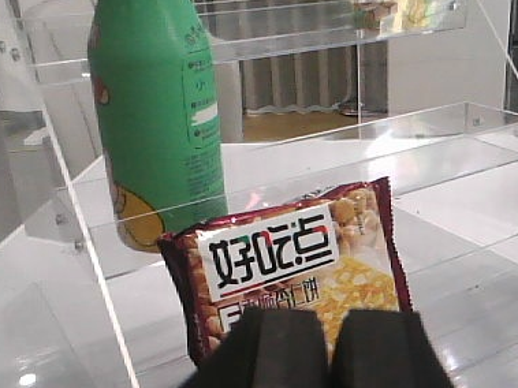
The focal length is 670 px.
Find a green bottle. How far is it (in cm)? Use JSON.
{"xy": [151, 64], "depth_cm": 34.4}
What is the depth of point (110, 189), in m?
0.38
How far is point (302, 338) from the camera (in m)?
0.11
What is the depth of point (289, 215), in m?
0.37
